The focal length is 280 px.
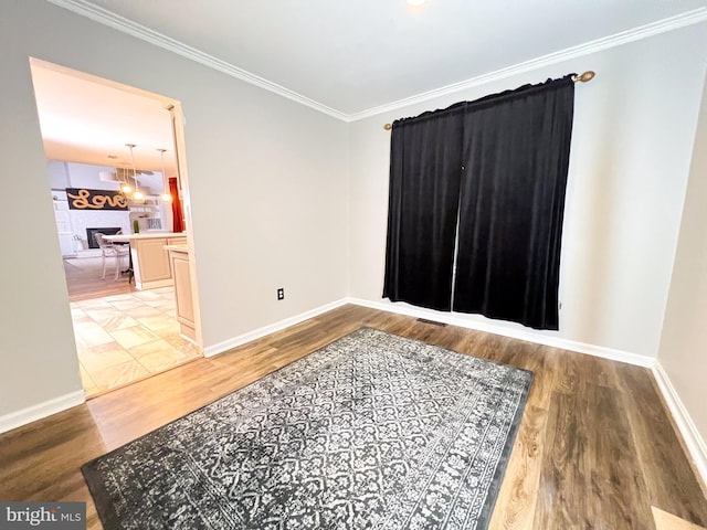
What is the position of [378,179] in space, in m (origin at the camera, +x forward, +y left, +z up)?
(3.53, -0.31, 1.08)

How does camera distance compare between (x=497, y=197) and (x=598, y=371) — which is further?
(x=497, y=197)

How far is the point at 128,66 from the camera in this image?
1.88m

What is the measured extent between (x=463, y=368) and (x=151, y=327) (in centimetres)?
326

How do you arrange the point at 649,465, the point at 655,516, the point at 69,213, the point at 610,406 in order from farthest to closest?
the point at 69,213, the point at 610,406, the point at 649,465, the point at 655,516

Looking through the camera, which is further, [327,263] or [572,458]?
[327,263]

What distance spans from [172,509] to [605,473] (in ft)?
6.30

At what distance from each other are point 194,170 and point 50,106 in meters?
2.55

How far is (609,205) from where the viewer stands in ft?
7.34

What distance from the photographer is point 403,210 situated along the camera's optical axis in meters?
3.28

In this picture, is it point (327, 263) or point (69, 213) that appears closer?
point (327, 263)

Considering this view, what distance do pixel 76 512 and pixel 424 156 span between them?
346cm

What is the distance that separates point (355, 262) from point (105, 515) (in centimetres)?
316

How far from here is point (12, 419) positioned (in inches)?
63.1

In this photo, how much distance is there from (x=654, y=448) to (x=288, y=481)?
1858mm

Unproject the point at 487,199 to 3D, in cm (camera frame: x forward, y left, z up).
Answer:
(268, -128, 63)

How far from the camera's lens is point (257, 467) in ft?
4.38

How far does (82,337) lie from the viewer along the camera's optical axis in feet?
9.35

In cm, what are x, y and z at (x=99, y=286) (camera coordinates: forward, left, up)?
(505, 456, -39)

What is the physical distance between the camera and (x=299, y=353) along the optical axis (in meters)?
2.50

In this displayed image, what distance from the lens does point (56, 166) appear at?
7.91 meters

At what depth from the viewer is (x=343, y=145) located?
3656 mm

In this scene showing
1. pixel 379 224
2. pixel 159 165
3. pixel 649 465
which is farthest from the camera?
pixel 159 165
